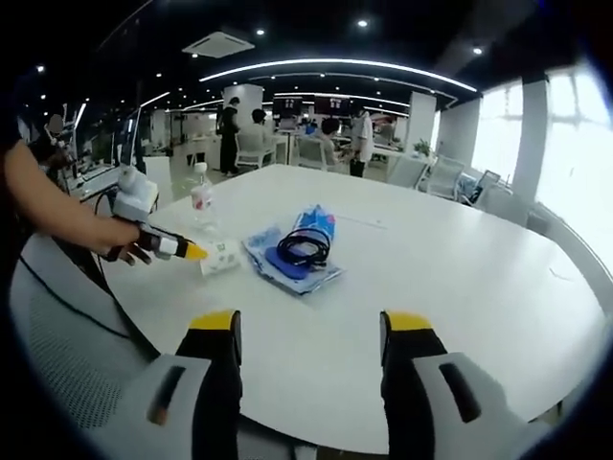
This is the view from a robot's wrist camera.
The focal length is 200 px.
**Need depth of the spot at pixel (441, 306) from the camera.**
Its depth is about 0.31 m.

**Say which is more distant from the camera: the spot at pixel (207, 78) or the spot at pixel (374, 108).**
That's the spot at pixel (374, 108).

**At what distance from the camera does the spot at pixel (339, 67) appear?**
About 3.95 m.

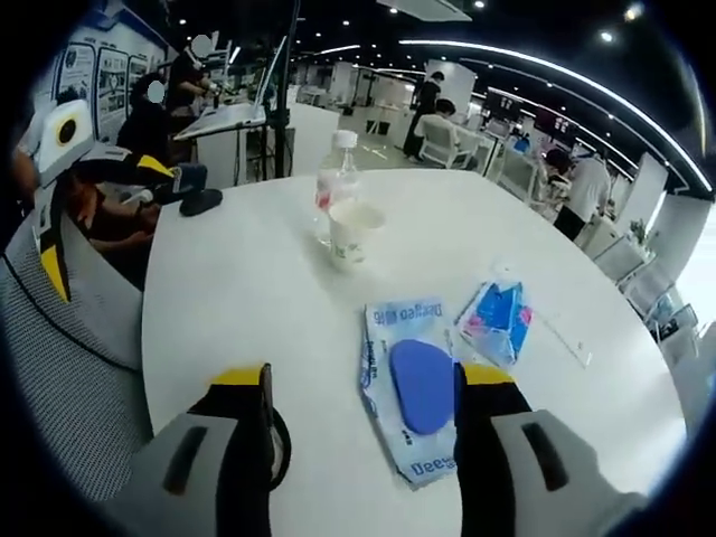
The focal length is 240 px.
**Need depth of the spot at pixel (184, 233) from the camera.**
Its depth is about 0.34 m.

**Say which is more distant from the camera: the spot at pixel (254, 279) or the spot at pixel (556, 273).**
That's the spot at pixel (556, 273).

**At what distance from the camera does the spot at pixel (284, 191) appear?**
About 0.50 m.

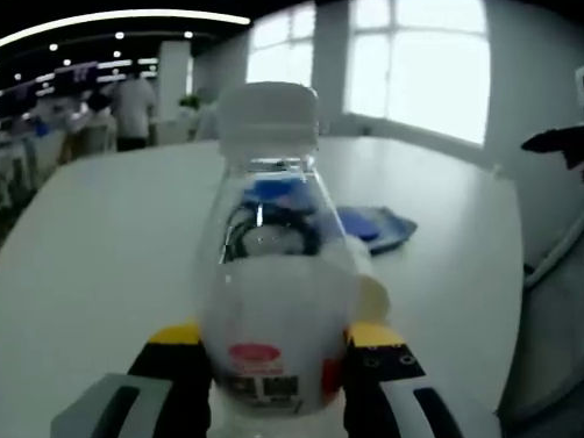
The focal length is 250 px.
**Need depth of the spot at pixel (233, 322) from the camera.**
Its depth is about 0.07 m.

**Say which is more distant from the camera: the spot at pixel (176, 124) or the spot at pixel (403, 311).**
That's the spot at pixel (176, 124).

**At what distance from the camera does the spot at pixel (346, 51) appear?**
About 2.58 m.

